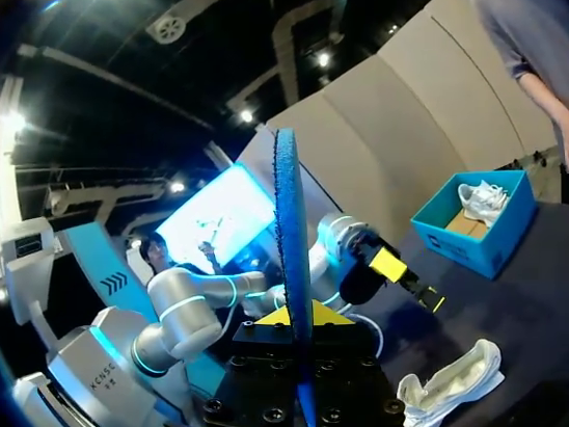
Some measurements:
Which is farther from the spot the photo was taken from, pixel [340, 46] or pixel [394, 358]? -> Pixel [340, 46]
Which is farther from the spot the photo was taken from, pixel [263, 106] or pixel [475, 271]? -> Pixel [263, 106]
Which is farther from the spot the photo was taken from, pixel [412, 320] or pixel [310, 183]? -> Pixel [310, 183]
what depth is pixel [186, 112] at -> Approx. 4.09 meters
